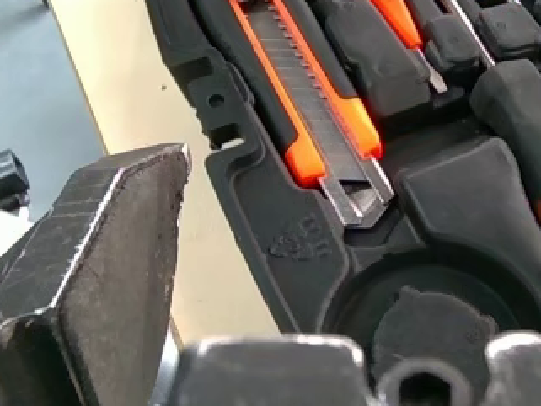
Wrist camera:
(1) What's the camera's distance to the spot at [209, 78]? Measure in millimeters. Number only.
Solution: 206
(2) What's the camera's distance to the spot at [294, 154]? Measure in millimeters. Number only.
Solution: 199
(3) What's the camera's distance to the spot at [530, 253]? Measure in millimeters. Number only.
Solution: 176
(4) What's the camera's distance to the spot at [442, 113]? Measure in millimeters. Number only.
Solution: 213
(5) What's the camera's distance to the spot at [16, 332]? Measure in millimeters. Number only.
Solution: 61
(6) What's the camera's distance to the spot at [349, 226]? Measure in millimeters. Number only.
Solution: 190
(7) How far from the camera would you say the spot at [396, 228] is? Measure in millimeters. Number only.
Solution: 191
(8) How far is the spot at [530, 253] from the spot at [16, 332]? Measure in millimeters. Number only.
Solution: 147
